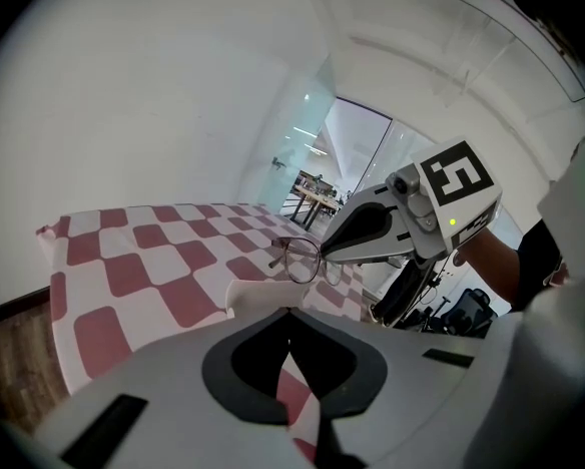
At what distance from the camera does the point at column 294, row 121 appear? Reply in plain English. Its depth is about 1.44 m.
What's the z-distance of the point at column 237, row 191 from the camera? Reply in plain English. 1.40 m, roughly.
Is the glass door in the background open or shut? The glass door is open.
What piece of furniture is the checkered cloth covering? Table
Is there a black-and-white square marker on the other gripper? Yes, there is one.
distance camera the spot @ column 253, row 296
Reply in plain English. Roughly 0.24 m from the viewpoint.
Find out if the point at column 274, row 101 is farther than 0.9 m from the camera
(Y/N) Y.
